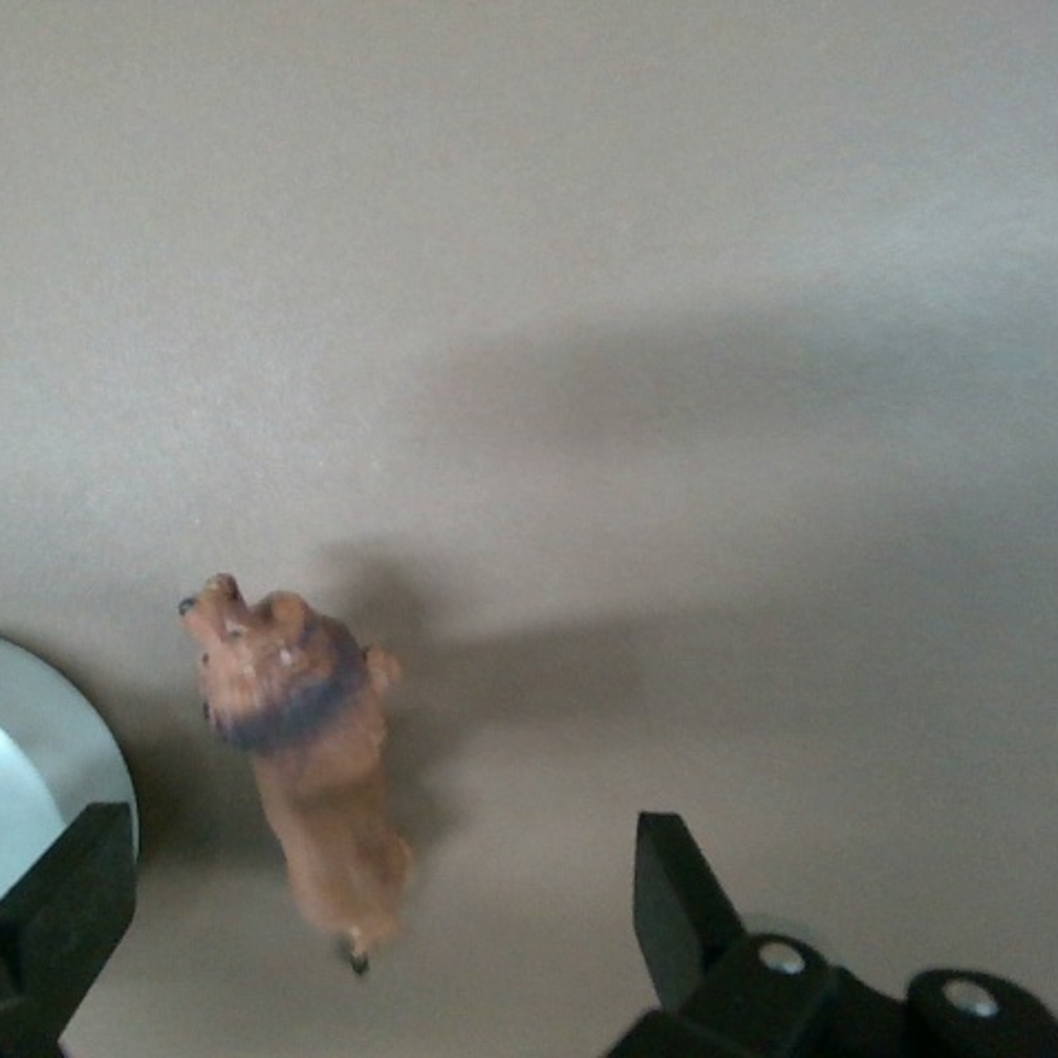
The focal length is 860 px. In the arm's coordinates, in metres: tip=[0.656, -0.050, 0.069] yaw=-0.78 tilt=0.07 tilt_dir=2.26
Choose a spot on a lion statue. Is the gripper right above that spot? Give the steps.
Lion statue: at (305, 774)
Going straight down, the gripper lands at: (420, 736)
Error right in the image ≈ -0.019 m
Error up in the image ≈ 0.011 m (measured in the arm's xy plane; from this camera angle, the point appears below the landing spot)
Image right, in the arm's axes = (cos(yaw), sin(yaw)) = (cos(-0.78), sin(-0.78)) = (0.711, -0.703)
Image up, in the arm's axes = (-sin(yaw), cos(yaw)) = (0.703, 0.711)
Move = error right × image right + error up × image up = -0.019 × (0.711, -0.703) + 0.011 × (0.703, 0.711) = (-0.006, 0.021) m
Target = tip + move = (0.656, -0.050) + (-0.006, 0.021) = (0.650, -0.029) m
Length of the move = √((-0.006)² + 0.021²) = 0.022 m
Lined up (within 0.02 m)? 0.022 ≥ 0.02, so no
